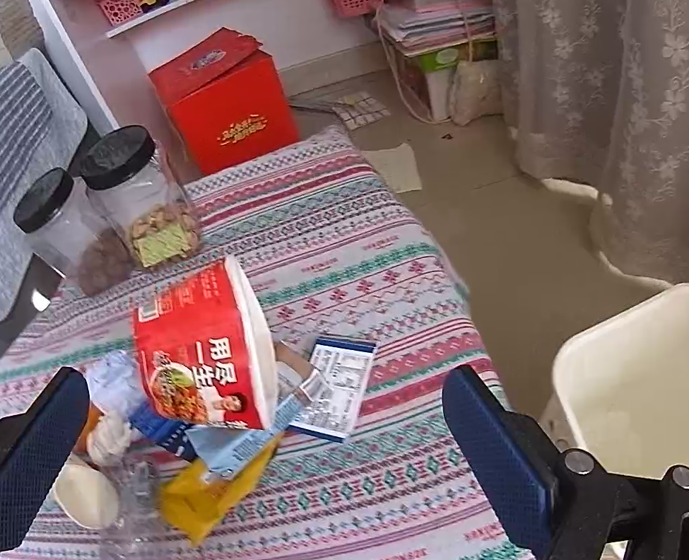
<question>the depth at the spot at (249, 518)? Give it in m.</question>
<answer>0.335</answer>
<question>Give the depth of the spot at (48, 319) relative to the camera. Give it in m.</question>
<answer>0.547</answer>
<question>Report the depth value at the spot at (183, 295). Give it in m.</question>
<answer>0.321</answer>
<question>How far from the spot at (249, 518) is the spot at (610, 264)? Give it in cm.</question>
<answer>75.0</answer>
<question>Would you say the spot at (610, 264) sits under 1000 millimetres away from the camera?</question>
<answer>Yes</answer>
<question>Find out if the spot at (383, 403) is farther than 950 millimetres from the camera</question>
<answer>No</answer>
